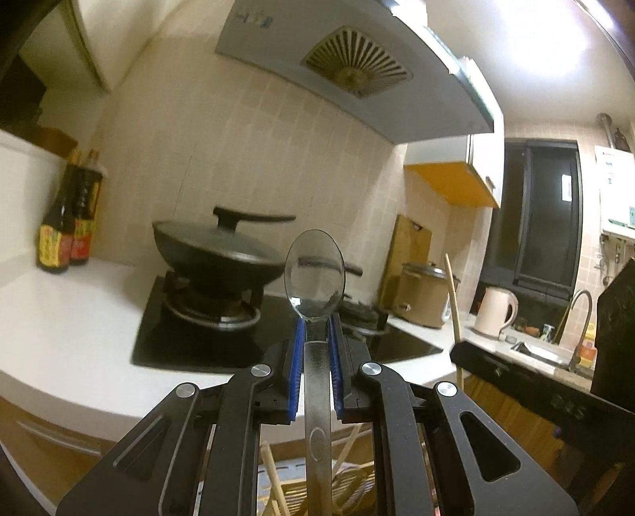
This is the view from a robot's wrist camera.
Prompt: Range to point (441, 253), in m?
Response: 1.383

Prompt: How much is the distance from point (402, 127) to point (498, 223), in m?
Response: 1.131

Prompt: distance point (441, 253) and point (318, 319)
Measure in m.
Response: 1.483

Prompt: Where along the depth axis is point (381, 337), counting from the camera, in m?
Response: 0.617

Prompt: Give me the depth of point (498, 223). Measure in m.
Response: 1.394

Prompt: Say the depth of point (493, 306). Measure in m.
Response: 0.927

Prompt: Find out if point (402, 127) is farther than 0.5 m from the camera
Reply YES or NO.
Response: YES.

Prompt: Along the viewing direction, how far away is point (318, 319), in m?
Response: 0.122

